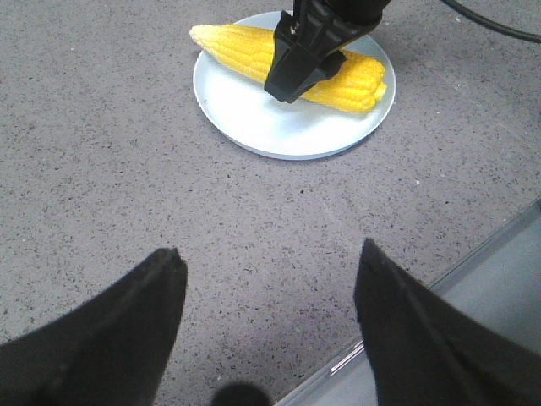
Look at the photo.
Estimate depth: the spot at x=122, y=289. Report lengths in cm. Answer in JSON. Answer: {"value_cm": 8.9}
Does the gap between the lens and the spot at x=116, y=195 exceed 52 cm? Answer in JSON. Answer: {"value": false}
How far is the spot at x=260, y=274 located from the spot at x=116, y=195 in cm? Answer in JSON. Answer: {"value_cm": 13.3}
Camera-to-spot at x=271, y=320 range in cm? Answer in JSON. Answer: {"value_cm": 28.0}
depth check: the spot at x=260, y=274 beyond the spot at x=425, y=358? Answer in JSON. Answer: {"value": true}
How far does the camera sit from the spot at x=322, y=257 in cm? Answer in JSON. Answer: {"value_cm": 30.5}
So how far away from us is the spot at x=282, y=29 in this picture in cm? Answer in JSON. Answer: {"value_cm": 28.5}
